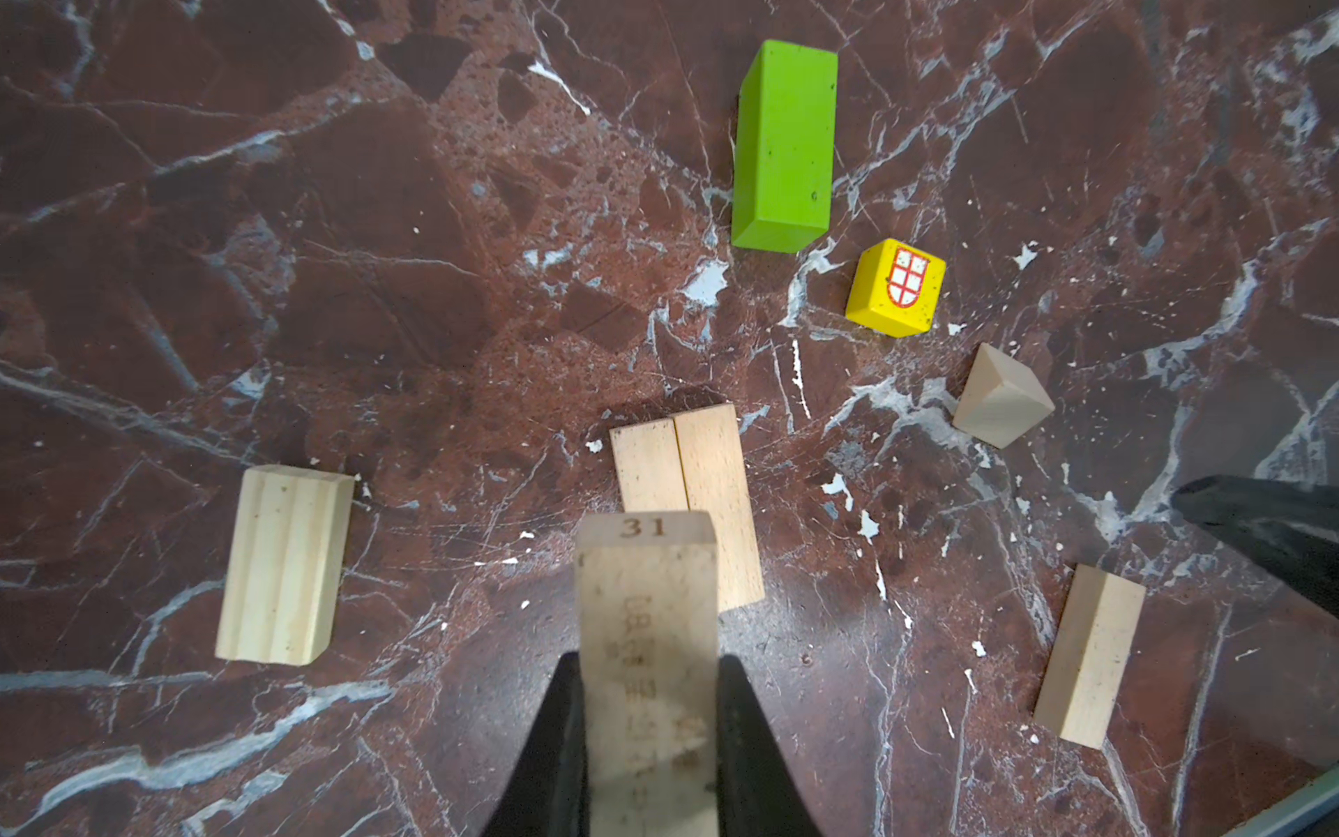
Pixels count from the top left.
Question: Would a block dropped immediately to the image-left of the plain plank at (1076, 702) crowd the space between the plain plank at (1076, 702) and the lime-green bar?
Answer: Yes.

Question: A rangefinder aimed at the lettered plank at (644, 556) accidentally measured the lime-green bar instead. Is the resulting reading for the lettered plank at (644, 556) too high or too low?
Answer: Too high.

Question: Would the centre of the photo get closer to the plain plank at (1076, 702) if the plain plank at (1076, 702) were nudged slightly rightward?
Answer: No.

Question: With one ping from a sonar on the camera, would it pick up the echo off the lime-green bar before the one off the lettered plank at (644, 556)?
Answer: No.

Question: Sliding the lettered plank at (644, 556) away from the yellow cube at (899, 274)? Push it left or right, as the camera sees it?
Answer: Left.

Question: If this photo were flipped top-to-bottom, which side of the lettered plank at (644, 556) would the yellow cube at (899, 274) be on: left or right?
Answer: Right.

